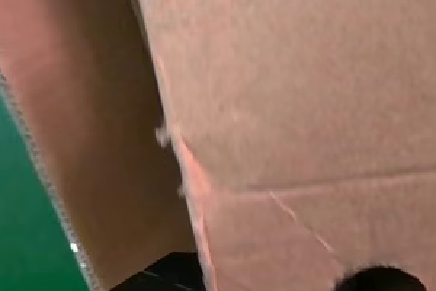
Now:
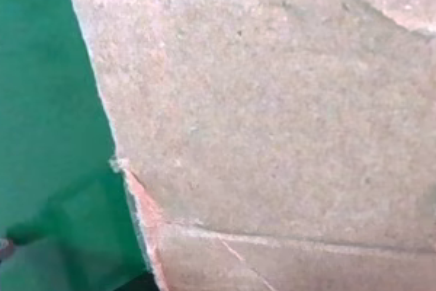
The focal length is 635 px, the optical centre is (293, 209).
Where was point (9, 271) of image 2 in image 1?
out of view
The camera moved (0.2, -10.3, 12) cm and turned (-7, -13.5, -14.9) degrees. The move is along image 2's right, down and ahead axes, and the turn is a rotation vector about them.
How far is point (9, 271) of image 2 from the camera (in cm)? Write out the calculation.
Match in image 1: out of view, so can't triangulate
Depth ≈ 185.2 cm
